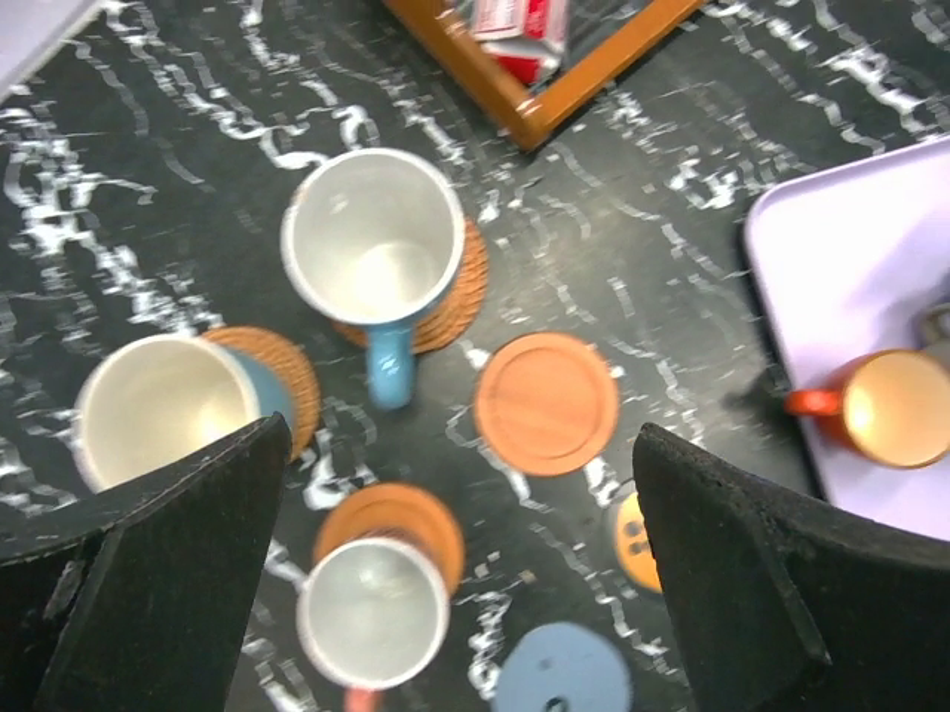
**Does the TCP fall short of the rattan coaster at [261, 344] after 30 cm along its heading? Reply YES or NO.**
NO

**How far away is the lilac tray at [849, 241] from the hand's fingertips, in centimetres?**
approximately 34.8 cm

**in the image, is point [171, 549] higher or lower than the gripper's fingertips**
lower

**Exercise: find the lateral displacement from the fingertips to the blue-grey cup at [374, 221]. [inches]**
left: 2.0 in

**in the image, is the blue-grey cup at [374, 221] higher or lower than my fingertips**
higher

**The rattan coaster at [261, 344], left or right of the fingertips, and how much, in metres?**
left: 0.128 m

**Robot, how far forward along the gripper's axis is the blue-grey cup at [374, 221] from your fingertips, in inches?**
approximately 7.4 in

